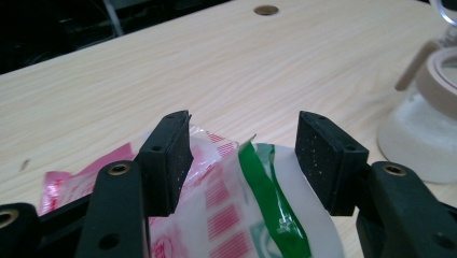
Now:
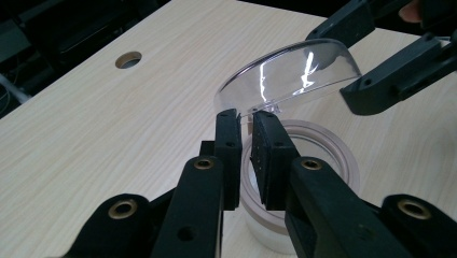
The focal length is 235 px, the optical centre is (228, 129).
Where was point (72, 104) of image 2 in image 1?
[216, 29]
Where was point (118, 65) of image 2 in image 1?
[256, 12]
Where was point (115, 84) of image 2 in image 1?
[254, 24]
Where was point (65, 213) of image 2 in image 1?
[208, 96]
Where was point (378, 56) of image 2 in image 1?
out of view
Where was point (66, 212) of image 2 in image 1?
[209, 96]
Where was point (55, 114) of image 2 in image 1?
[200, 32]
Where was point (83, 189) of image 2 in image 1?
[224, 86]
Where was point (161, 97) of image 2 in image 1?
[297, 42]
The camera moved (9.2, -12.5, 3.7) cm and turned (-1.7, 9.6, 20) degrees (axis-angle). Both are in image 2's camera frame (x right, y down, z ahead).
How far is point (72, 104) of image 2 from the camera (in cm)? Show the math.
In image 1: (216, 29)
Lens distortion: small
Corrected for the turn = (216, 29) rotated by (1.7, -9.6, -20) degrees = (139, 35)
Disparity in y = 35 - 104 = -69 px
Pixels from centre = 35 - 129 = -94 px
Depth = (focal length · move down - pixels from centre · move ahead) / disparity = (235 · (-12.5) - (-94) · 3.7) / (-69) = (-2937.5 - (-347.8)) / (-69) = -2589.7 / (-69) = 37.5 cm
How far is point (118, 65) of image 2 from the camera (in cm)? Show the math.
In image 1: (256, 12)
Lens distortion: small
Corrected for the turn = (256, 12) rotated by (1.7, -9.6, -20) degrees = (173, 7)
Disparity in y = 7 - 65 = -58 px
Pixels from centre = 7 - 129 = -122 px
Depth = (focal length · move down - pixels from centre · move ahead) / disparity = (235 · (-12.5) - (-122) · 3.7) / (-58) = (-2937.5 - (-451.4)) / (-58) = -2486.1 / (-58) = 42.9 cm
